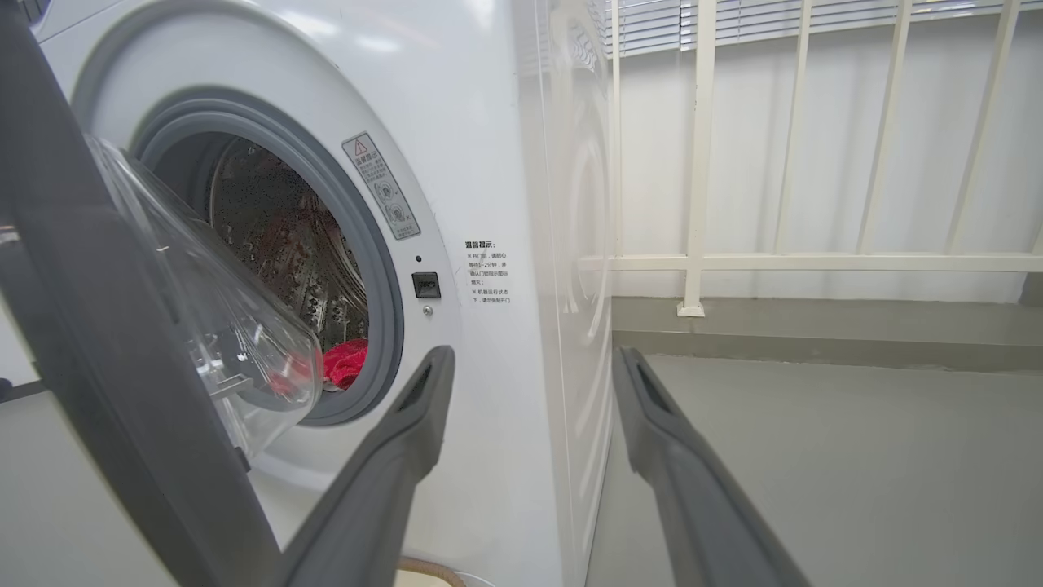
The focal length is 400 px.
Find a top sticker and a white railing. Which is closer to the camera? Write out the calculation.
Top sticker: at (360, 147), depth ≈ 30.1 cm
White railing: at (697, 262), depth ≈ 117.1 cm
Compare the depths: 30.1 < 117.1
Closer: top sticker
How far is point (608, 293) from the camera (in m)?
0.68
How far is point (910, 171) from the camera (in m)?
1.00
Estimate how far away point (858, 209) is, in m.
1.08
